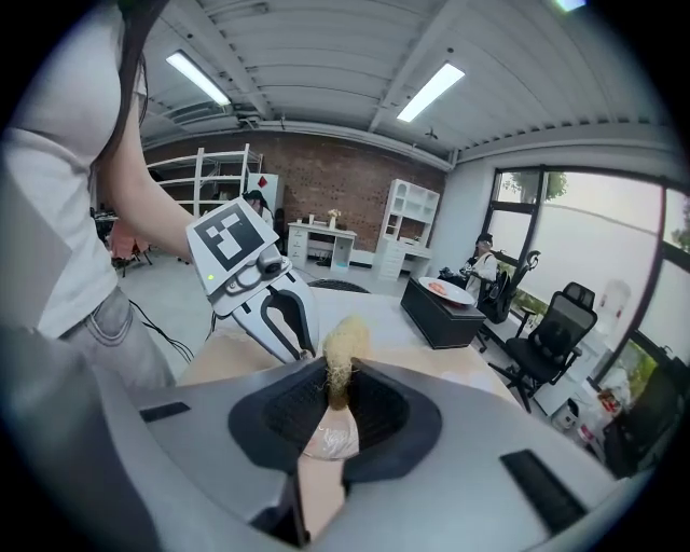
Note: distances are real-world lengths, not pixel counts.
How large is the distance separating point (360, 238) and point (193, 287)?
9.360 ft

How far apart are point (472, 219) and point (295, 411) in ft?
10.691

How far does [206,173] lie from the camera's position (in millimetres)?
2264

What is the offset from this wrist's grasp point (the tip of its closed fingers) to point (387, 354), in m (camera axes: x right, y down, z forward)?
(0.100, 0.096, 0.194)

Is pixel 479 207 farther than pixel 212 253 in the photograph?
Yes

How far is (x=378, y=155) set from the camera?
8.380ft

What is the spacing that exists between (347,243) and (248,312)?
2.845 metres

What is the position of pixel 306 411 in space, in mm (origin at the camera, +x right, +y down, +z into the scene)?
(-18, 72, 74)

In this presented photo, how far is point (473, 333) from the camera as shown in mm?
320

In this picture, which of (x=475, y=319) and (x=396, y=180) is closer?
(x=475, y=319)

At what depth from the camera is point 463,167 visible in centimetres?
229.4

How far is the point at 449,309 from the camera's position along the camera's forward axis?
306 millimetres

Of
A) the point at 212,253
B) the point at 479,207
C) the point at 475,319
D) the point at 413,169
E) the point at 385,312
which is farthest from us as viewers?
the point at 413,169

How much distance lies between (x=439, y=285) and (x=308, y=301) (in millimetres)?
372

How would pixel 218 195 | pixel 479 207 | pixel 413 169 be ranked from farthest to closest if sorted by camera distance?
pixel 413 169, pixel 218 195, pixel 479 207

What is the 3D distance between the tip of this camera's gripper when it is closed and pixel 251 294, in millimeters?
115

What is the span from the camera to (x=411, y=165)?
8.649ft

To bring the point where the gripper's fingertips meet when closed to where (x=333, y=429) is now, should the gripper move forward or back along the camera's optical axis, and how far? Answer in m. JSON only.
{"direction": "forward", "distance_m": 0.053}

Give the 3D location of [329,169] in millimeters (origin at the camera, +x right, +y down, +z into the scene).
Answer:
(-203, -1989, 2627)

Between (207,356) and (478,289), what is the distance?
2097 mm

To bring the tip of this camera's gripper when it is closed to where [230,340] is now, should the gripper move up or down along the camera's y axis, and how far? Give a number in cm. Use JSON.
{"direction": "down", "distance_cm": 5.8}

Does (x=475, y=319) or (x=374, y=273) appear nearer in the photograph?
(x=475, y=319)

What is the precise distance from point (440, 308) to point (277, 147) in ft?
11.461

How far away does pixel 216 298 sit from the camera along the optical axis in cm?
14.5

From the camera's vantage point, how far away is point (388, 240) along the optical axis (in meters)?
2.687

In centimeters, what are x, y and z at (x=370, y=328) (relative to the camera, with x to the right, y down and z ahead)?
(7.0, 11.5, 37.0)

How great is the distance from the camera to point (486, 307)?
4.560ft
